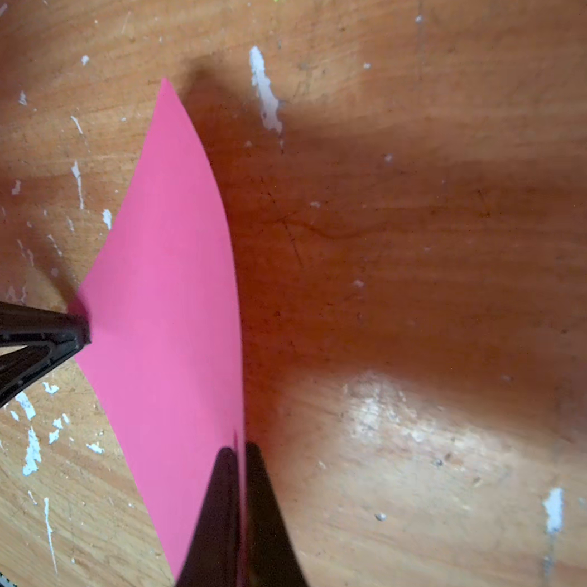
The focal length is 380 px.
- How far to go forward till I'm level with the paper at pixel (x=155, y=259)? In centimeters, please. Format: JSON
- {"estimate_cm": 7.9}
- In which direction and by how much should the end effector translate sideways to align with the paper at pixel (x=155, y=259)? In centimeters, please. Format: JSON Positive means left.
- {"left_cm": 3.7}
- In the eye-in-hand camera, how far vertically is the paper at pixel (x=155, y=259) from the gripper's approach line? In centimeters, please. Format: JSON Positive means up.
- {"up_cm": 1.4}
